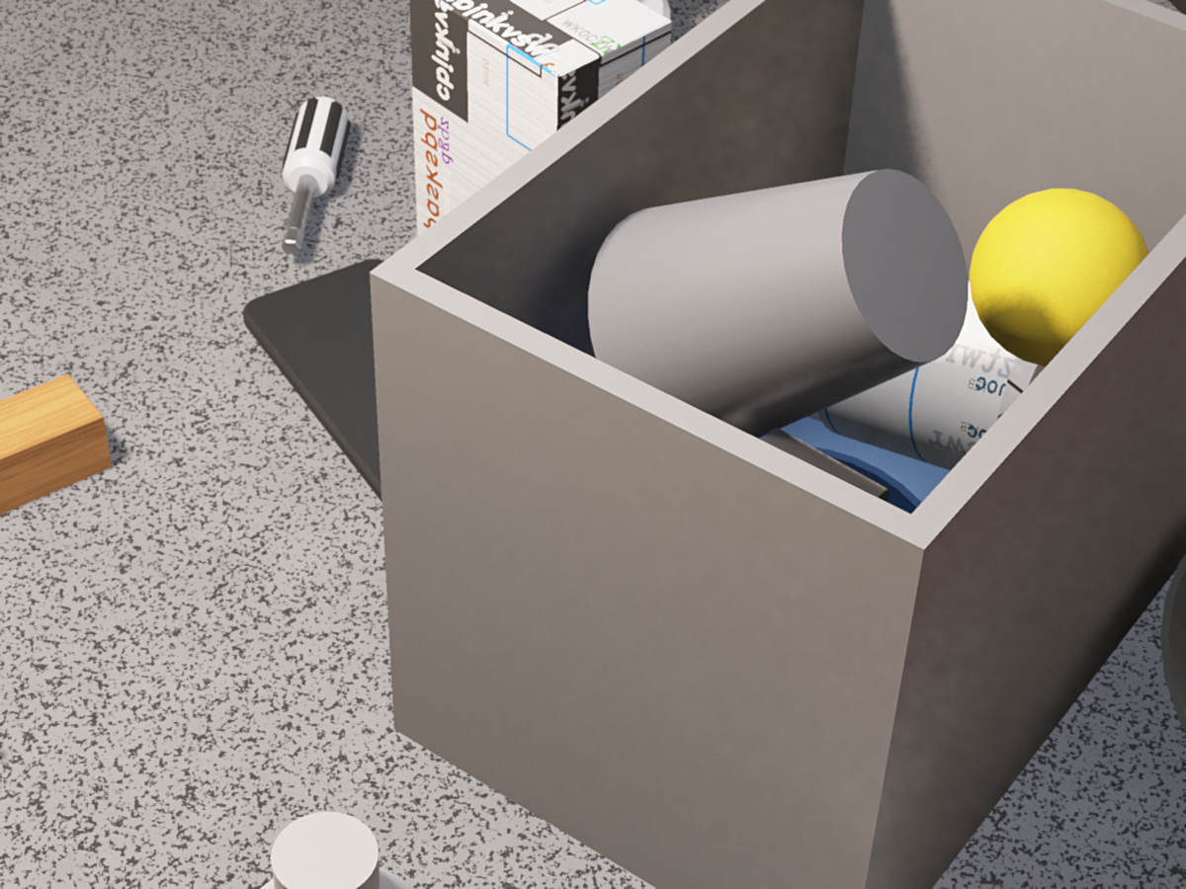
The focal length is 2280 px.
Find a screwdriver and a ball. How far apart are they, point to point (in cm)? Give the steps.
Screwdriver: pixel (312, 161), depth ≈ 108.8 cm
Ball: pixel (1050, 269), depth ≈ 79.6 cm
Difference in the image plane ≈ 30.3 cm
Depth difference = 108.8 - 79.6 = 29.2 cm
Total distance = sqrt(difference in the image plane^2 + depth difference^2) = sqrt(30.3^2 + 29.2^2) = 42.1 cm
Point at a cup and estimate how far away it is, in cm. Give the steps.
Pixel: (781, 295)
Edges: (592, 341), (968, 279)
Size in the image = sqrt((968 - 592)^2 + (341 - 279)^2) = 381 px
Real size ≈ 12.7 cm
Distance = focal length * real size / size in the image = 2280 * 12.7 / 381 = 76.0 cm
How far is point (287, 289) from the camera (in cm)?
104.1
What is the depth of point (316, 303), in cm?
103.4
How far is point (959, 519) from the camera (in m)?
0.64
